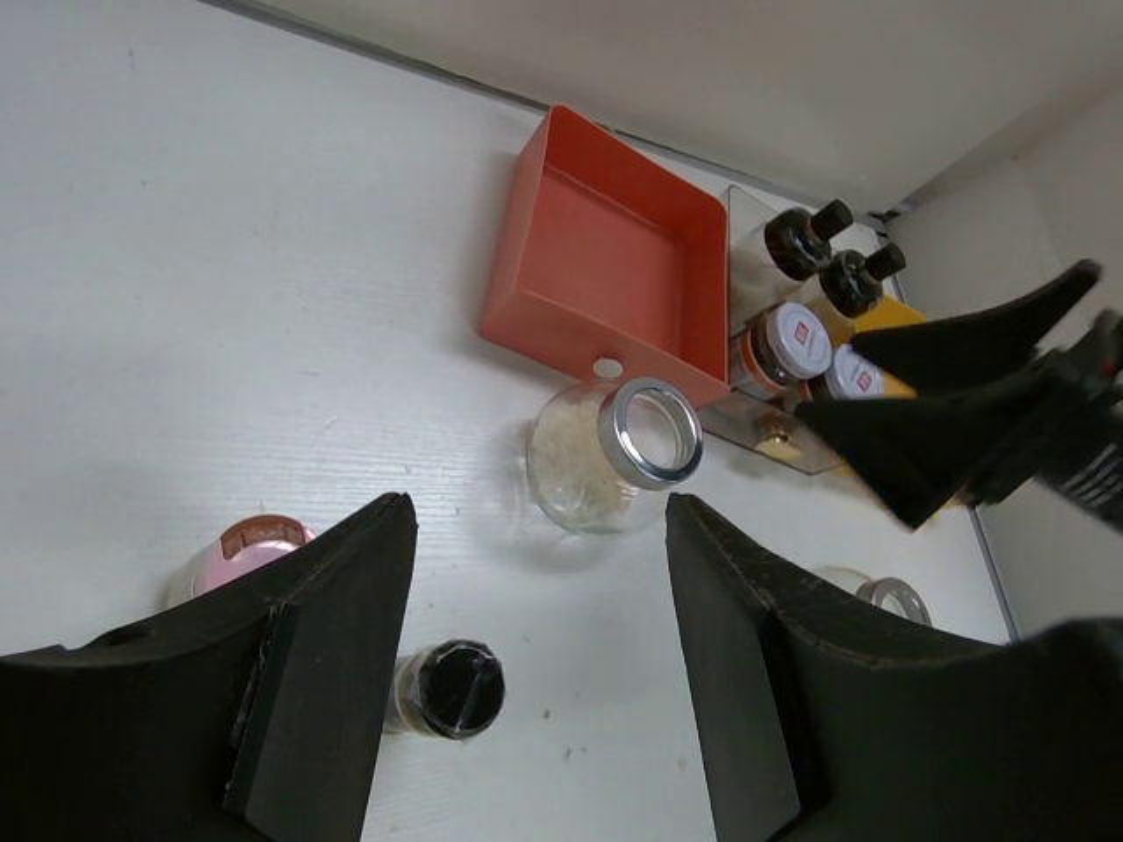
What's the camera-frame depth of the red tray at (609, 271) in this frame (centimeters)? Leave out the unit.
58.2
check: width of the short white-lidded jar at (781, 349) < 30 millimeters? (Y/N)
N
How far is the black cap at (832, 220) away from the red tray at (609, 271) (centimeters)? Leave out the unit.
18.1
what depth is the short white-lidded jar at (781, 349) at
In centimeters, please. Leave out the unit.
51.9
